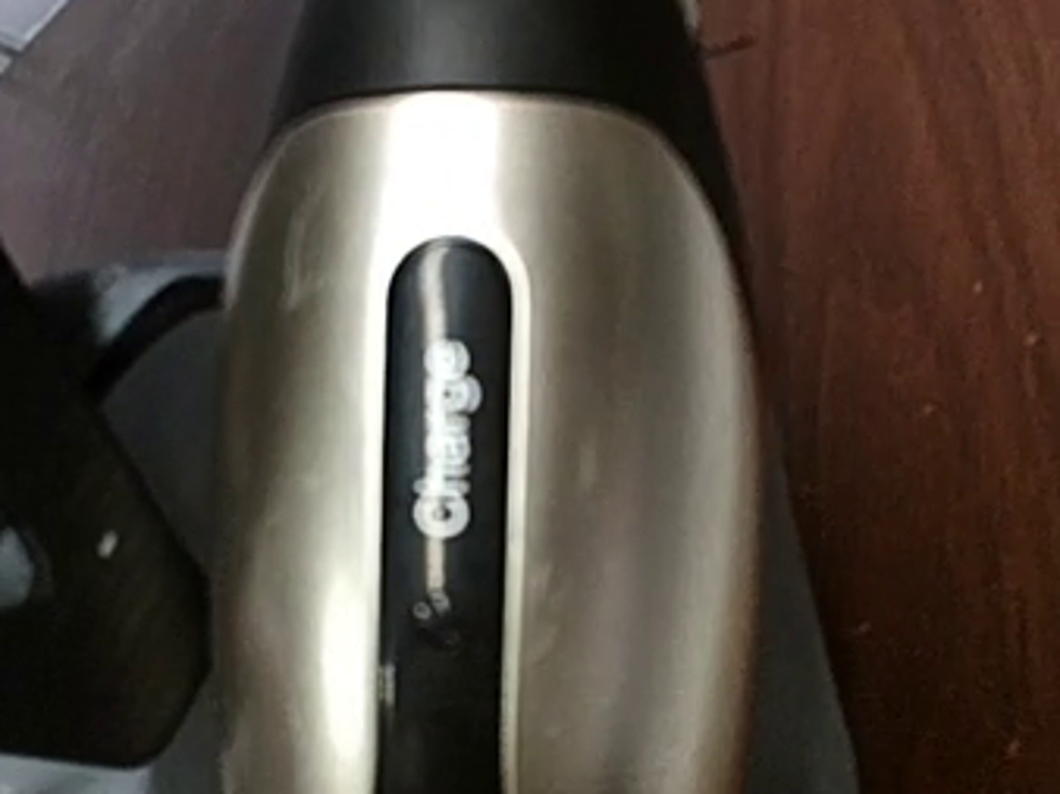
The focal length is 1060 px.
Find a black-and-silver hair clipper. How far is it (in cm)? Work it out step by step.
Position in the image: (490, 572)
Opposite edges: (224, 473), (757, 473)
Apparent size = 757 - 224 = 533 px
True size ~ 3.0 cm
Distance from the camera = focal length * true size / apparent size = 1060 * 3.0 / 533 = 6.0 cm
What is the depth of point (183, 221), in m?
0.346
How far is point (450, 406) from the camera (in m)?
0.054
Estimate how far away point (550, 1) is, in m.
0.056
